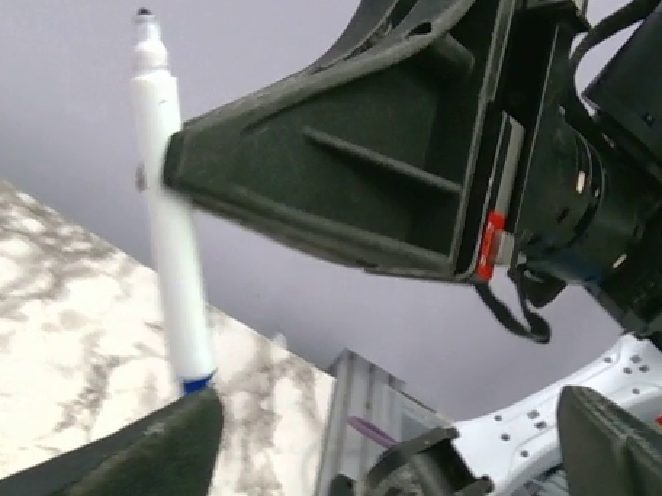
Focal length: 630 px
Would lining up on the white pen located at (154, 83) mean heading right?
No.

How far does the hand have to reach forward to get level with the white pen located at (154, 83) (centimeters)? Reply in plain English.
Along where the gripper points, the separation between its tips and the white pen located at (154, 83) is 3.7 cm.

